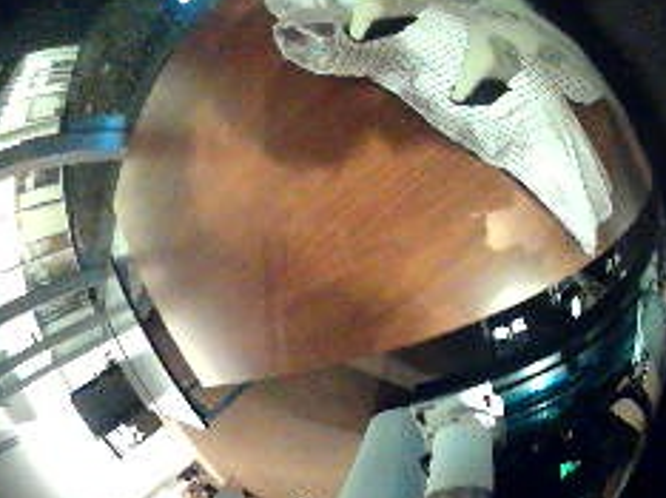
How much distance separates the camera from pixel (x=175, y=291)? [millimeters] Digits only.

359

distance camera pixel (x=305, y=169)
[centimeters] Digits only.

22.1

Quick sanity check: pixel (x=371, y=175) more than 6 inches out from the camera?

yes

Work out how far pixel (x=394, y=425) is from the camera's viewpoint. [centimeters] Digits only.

80.6

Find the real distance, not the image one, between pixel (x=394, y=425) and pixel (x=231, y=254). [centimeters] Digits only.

109.0

